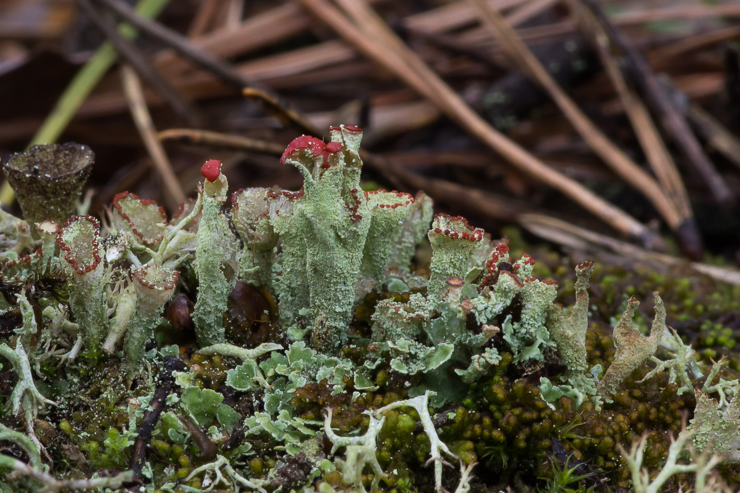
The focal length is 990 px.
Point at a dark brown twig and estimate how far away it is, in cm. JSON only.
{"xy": [155, 412], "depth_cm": 9.1}
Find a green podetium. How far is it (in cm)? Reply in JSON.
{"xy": [323, 236], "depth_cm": 9.1}
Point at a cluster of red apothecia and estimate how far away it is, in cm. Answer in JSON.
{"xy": [460, 234], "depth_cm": 9.2}
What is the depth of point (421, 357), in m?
0.094
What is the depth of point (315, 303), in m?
0.097
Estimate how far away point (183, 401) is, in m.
0.092
